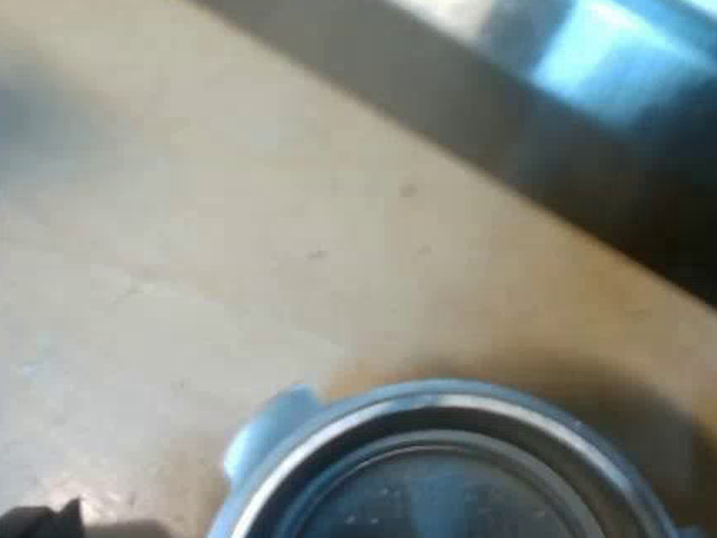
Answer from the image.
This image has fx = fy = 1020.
### Pixel (246, 508) and pixel (403, 146): which is further from the camera?
Pixel (403, 146) sits farther back.

### Pixel (513, 50) vs pixel (91, 246): is the first one nearer the camera?
Yes

### In this picture, how far from the camera is pixel (701, 340)?
Looks like 6 inches.

### Work out which of pixel (589, 480) and pixel (378, 383) is closer to the camera.
The nearer one is pixel (589, 480).

